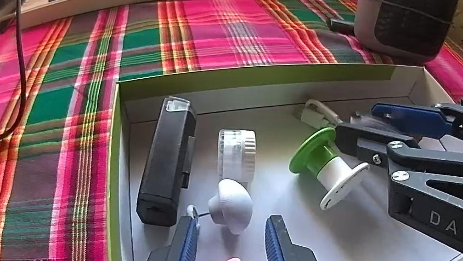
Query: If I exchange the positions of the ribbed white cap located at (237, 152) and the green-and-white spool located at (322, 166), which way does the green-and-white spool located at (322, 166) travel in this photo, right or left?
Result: left
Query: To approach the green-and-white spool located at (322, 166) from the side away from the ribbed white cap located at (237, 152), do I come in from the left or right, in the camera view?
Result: right
